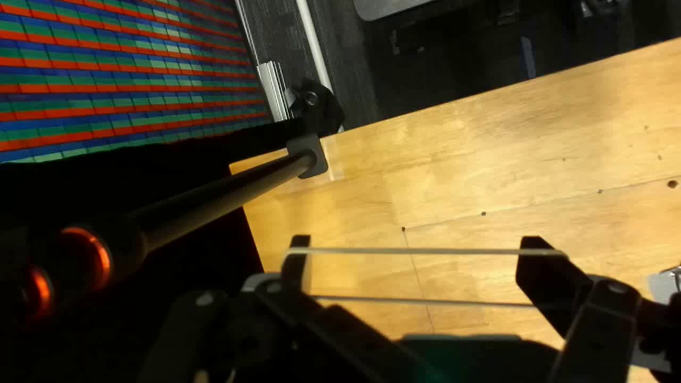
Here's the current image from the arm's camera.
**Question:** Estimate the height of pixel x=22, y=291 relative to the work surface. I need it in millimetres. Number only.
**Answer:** 397

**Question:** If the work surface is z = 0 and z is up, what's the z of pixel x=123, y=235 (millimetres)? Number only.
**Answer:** 345

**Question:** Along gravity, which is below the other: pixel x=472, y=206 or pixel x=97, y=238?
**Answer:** pixel x=472, y=206

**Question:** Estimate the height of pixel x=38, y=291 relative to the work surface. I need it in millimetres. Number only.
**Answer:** 393

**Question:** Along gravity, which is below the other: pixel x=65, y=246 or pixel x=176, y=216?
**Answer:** pixel x=176, y=216

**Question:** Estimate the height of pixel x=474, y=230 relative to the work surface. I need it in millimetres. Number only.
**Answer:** 0

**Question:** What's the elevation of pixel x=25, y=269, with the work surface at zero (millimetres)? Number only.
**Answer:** 393

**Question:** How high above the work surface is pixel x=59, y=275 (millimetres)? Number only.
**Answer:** 384

